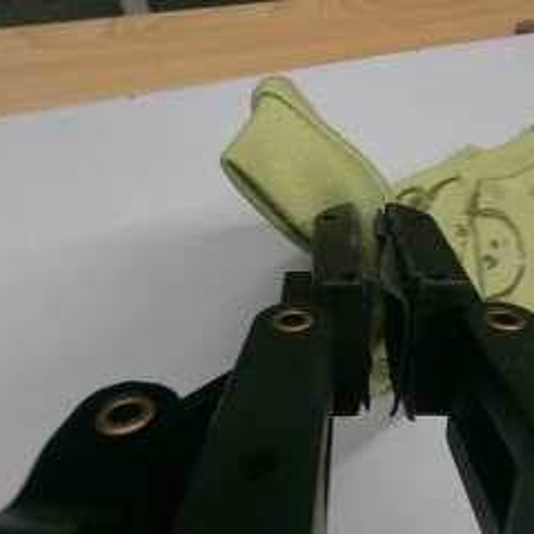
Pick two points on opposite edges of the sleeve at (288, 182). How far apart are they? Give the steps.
True span ~ 3.2 cm
Edges: (259, 212), (337, 133)
Span in pixels = sqrt((337 - 259)**2 + (212 - 133)**2) = 111 px
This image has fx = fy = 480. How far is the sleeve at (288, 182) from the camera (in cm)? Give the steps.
Depth = focal length * true span / span in pixels = 480 * 3.2 / 111 = 13.8 cm
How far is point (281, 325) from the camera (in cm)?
7.9
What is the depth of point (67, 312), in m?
0.211
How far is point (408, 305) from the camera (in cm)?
8.9
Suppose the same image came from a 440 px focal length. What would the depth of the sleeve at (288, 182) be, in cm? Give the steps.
Depth = focal length * true span / span in pixels = 440 * 3.2 / 111 = 12.7 cm
